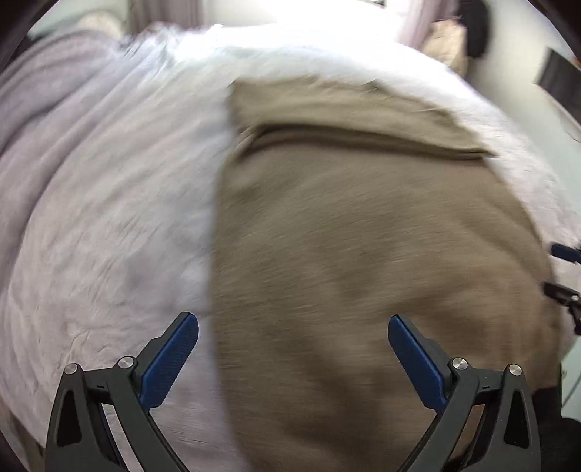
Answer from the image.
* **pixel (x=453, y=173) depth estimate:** 21.4 cm
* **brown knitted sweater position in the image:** (x=363, y=236)
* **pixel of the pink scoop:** no pink scoop in view
